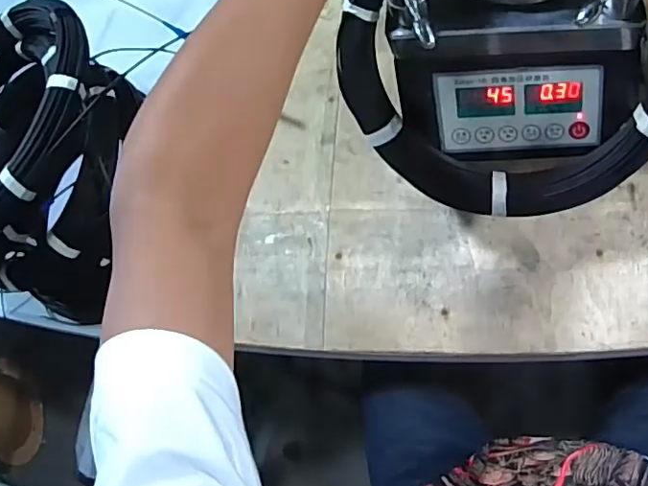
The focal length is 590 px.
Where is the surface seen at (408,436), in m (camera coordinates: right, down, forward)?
(0.091, 0.237, 0.686)

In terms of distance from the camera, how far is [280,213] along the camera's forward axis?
711 mm

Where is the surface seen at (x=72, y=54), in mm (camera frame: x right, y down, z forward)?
(-282, -185, 574)

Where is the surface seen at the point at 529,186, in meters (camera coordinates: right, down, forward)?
(0.186, -0.050, 0.513)

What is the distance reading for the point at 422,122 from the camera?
530 mm

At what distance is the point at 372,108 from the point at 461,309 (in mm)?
246

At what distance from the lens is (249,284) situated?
2.312 ft

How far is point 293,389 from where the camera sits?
4.668 ft

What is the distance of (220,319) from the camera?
28.4cm

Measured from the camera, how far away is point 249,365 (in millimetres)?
1384

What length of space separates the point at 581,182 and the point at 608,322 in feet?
0.59

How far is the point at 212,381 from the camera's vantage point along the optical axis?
0.825 feet

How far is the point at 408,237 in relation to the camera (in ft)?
2.16

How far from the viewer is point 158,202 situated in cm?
27.9
